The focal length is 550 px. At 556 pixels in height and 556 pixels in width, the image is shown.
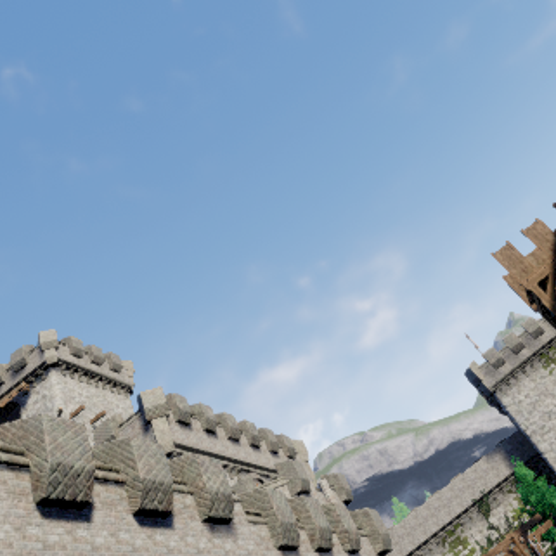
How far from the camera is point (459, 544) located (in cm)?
5788

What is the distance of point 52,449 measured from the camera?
13.2 m

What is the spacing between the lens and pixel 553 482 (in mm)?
55600

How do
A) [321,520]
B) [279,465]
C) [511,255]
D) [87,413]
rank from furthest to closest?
[87,413], [279,465], [511,255], [321,520]

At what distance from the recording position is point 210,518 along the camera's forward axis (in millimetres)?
17571

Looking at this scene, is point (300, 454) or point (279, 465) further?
point (300, 454)

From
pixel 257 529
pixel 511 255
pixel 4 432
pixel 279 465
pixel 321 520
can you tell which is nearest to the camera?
pixel 4 432

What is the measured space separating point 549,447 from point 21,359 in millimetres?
47887

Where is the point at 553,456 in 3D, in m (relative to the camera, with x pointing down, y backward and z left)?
(15.65, -53.60, -25.47)

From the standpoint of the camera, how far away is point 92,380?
5389 cm

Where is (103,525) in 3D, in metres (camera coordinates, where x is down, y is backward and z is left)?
(5.29, -14.03, 3.85)

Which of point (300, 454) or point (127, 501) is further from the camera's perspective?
point (300, 454)

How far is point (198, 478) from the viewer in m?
18.0

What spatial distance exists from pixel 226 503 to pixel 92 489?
5588mm

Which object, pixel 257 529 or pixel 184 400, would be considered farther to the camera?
pixel 184 400

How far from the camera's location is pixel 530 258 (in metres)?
26.6

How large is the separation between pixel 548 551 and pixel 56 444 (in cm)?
5389

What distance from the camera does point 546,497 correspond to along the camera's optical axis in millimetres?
37878

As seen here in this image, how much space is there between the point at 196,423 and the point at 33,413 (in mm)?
17367

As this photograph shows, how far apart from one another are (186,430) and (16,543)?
25.9m

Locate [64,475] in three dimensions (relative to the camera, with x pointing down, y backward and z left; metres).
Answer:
(3.99, -13.21, 4.49)

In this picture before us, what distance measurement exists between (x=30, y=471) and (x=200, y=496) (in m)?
6.00

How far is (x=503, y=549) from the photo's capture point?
103 ft
